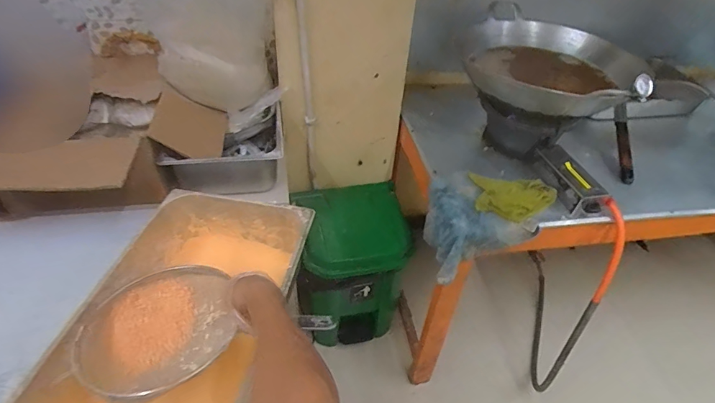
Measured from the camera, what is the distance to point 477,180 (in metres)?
1.171

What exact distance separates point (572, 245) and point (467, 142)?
0.484m

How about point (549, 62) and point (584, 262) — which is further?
point (584, 262)

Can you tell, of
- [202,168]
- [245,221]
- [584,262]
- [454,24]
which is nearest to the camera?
[245,221]

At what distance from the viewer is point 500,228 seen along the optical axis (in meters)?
1.091

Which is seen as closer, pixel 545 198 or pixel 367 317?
pixel 545 198

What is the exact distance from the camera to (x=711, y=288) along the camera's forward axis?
82.11 inches

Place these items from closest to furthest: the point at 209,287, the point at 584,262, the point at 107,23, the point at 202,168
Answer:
the point at 209,287 < the point at 202,168 < the point at 107,23 < the point at 584,262

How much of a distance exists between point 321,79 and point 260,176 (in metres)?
0.377

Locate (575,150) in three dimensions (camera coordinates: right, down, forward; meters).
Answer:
(0.739, -0.172, 1.418)

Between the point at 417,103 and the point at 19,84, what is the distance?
129.1 cm

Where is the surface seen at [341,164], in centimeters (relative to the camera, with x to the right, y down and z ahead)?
(-6.3, -14.4, 161.8)

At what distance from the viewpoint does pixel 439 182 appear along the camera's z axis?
1230 millimetres

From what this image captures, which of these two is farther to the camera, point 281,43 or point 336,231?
point 336,231

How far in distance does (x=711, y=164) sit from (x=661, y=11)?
2.351ft

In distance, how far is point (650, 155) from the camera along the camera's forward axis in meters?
1.549

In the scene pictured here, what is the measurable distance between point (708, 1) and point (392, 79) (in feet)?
4.709

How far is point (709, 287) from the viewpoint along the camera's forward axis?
208.3 cm

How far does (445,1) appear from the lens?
1.512m

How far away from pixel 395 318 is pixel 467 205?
0.699 meters

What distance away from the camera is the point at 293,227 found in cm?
92.9

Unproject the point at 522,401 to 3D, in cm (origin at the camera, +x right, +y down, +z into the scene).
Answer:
(62.4, 75.8, 157.9)

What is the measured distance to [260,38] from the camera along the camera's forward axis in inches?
50.86
